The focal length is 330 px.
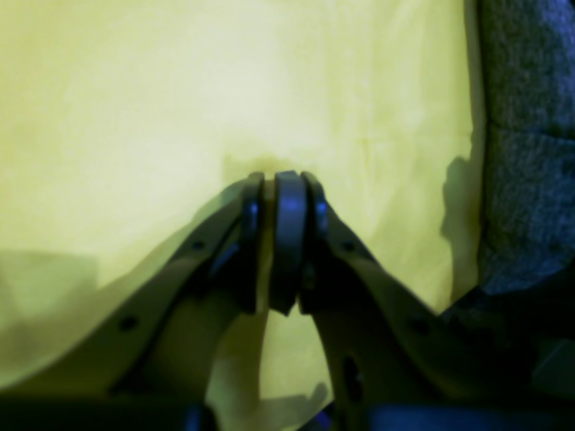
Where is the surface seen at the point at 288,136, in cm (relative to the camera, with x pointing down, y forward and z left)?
(-2.9, 12.1, 0.0)

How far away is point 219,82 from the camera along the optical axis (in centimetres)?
10.5

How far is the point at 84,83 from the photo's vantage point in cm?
8.6

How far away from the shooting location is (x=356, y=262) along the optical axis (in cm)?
7.8

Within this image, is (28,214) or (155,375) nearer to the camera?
(155,375)

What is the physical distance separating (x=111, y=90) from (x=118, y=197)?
3.0 centimetres

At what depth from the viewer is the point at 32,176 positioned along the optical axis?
0.084m

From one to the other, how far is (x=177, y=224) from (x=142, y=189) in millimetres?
16

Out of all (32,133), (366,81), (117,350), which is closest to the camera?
(117,350)

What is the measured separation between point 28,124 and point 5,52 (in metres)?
0.017

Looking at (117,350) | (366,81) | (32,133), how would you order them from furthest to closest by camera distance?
(366,81), (32,133), (117,350)

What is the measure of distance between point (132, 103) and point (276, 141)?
0.048m

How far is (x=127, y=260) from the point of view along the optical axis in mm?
100

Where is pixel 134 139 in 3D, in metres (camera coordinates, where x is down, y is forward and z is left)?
(-0.022, 0.095, 0.045)

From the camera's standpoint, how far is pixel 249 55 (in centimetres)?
10.8

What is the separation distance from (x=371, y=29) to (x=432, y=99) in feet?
0.161

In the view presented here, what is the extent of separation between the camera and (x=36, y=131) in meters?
0.083

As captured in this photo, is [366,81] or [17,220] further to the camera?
[366,81]

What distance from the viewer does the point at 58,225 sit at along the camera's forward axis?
0.293 ft

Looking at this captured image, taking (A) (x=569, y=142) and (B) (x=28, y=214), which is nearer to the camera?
(B) (x=28, y=214)

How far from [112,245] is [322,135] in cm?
8.4

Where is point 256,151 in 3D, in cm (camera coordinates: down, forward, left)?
(-2.3, 11.6, 1.1)

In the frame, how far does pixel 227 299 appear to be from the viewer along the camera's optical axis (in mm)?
91
